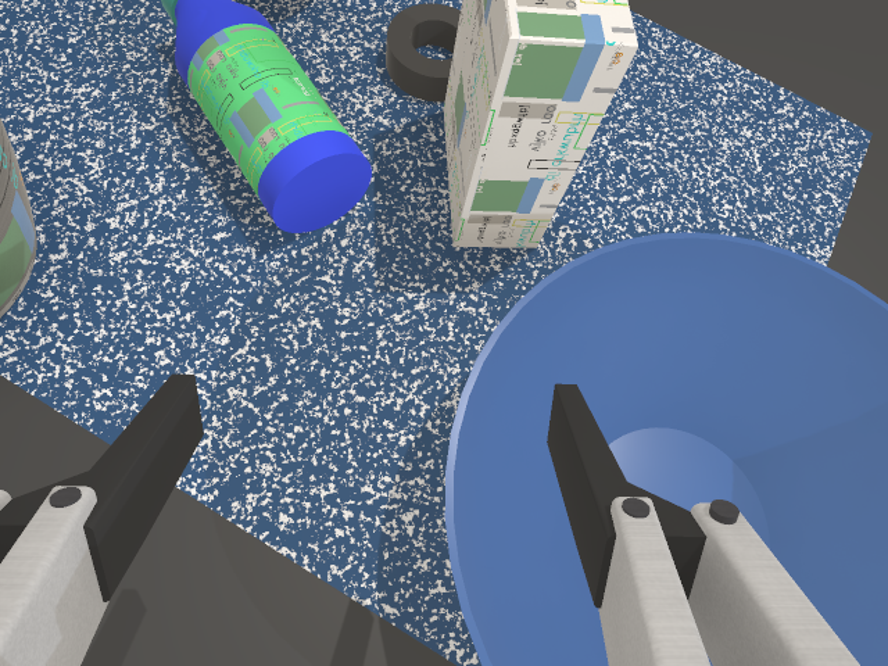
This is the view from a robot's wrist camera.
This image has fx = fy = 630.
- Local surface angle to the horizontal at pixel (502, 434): 46 degrees
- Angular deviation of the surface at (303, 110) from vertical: 75 degrees
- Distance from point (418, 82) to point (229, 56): 11.0 cm
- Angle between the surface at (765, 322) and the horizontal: 46 degrees
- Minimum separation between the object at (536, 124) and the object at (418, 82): 0.6 cm
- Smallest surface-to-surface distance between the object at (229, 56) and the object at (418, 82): 5.8 cm
